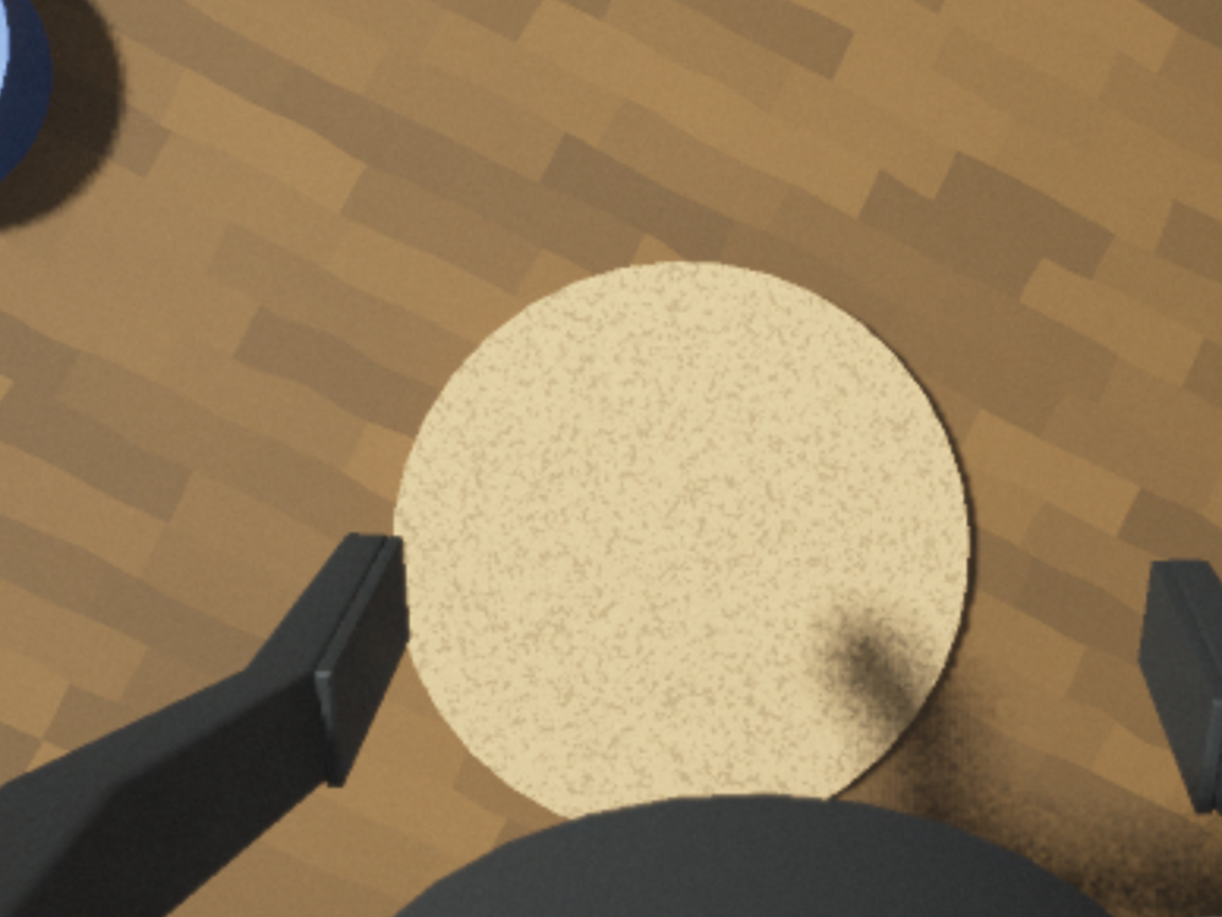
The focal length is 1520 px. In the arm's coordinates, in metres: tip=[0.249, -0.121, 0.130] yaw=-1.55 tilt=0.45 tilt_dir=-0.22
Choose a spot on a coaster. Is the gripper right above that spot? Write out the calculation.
Coaster: at (681, 543)
Where the gripper would land: (710, 546)
Gap right in the image ≈ -0.005 m
Gap up in the image ≈ 0.000 m
Image right, in the arm's axes = (cos(yaw), sin(yaw)) = (cos(-1.55), sin(-1.55)) = (0.021, -1.000)
Image up, in the arm's axes = (-sin(yaw), cos(yaw)) = (1.000, 0.021)
Move = gap right × image right + gap up × image up = -0.005 × (0.021, -1.000) + 0.000 × (1.000, 0.021) = (0.000, 0.005) m
Goal = tip + move = (0.249, -0.121) + (0.000, 0.005) = (0.249, -0.116) m
Length of the move = √(0.000² + 0.005²) = 0.005 m
Lined up (within 0.02 m)? 0.005 < 0.02, so yes
